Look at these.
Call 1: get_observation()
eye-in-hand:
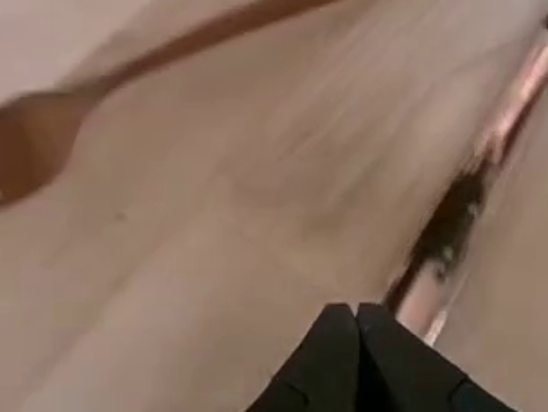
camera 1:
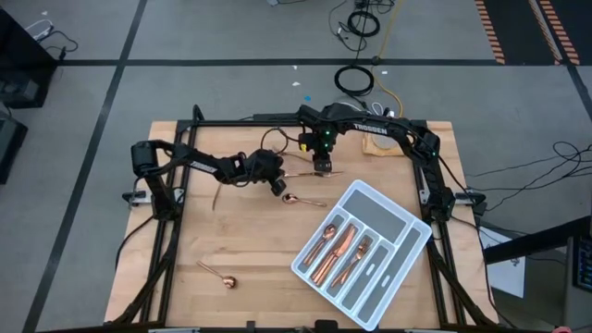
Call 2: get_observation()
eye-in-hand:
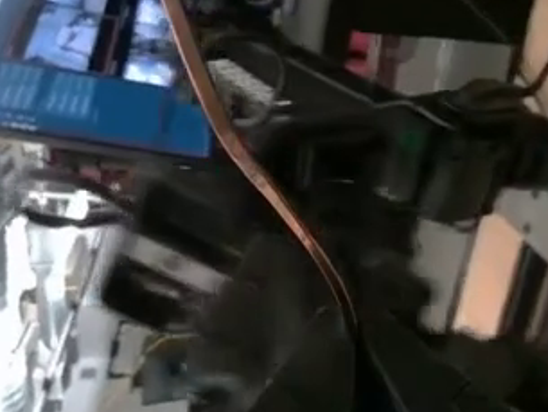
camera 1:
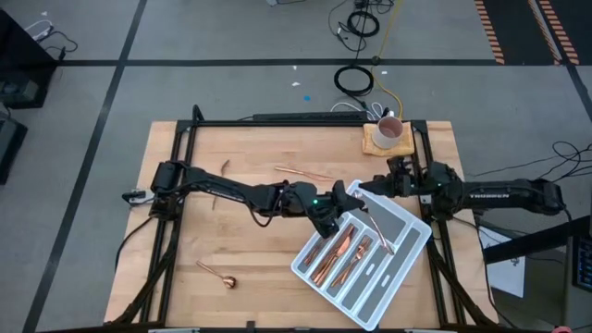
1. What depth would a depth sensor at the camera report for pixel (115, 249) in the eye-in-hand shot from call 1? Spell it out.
twelve centimetres
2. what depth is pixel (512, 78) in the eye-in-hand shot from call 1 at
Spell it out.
fifteen centimetres
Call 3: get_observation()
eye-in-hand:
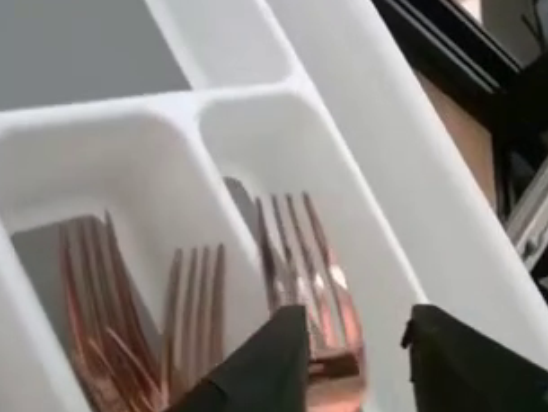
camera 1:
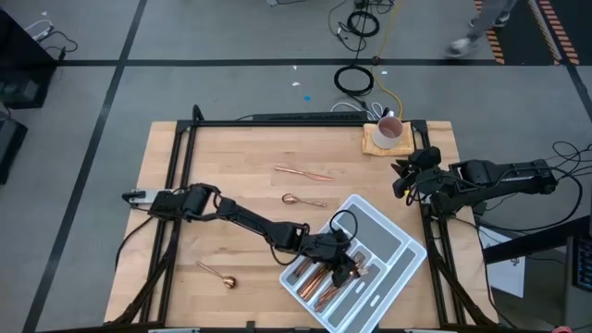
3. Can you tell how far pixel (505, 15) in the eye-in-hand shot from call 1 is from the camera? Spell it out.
sixteen centimetres
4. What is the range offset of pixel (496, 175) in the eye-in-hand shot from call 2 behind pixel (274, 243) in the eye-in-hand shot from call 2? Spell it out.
twenty centimetres
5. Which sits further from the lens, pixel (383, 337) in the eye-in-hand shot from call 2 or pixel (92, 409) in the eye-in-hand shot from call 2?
pixel (92, 409) in the eye-in-hand shot from call 2
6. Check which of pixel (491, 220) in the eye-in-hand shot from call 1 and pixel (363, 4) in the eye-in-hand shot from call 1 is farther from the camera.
pixel (363, 4) in the eye-in-hand shot from call 1
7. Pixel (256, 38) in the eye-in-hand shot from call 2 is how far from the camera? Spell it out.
forty-seven centimetres
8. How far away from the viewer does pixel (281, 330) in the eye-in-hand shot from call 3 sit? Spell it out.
nine centimetres
